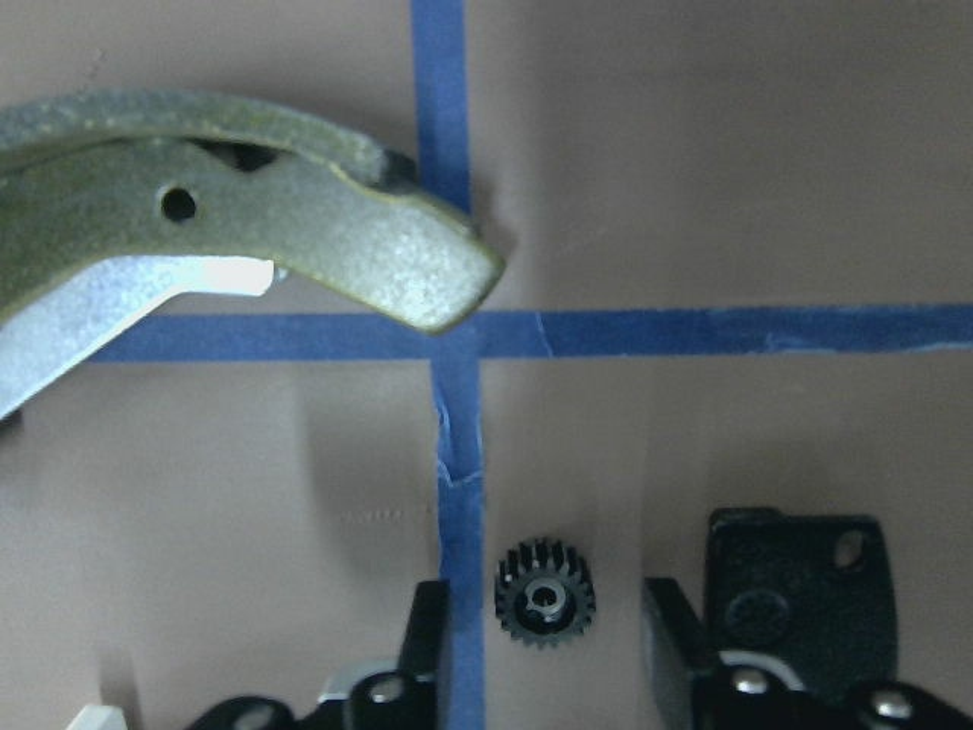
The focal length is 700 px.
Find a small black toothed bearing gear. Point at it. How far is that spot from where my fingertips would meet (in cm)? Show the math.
Where the fingertips would meet: pixel (545, 620), depth ≈ 16.0 cm
Small black toothed bearing gear: pixel (541, 586), depth ≈ 15.4 cm
Forward = object depth − fingertip depth = 15.4 − 16.0 = -0.6 cm
Right of the fingertips ≈ -0.1 cm
Down from the fingertips ≈ -1.0 cm
Total distance = √(forward² + right² + down²) = √((-0.6)² + (-0.1)² + (-1.0)²) = 1.2 cm
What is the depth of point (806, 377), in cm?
14.7
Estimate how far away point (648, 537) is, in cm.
15.6
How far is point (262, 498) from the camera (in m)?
0.156
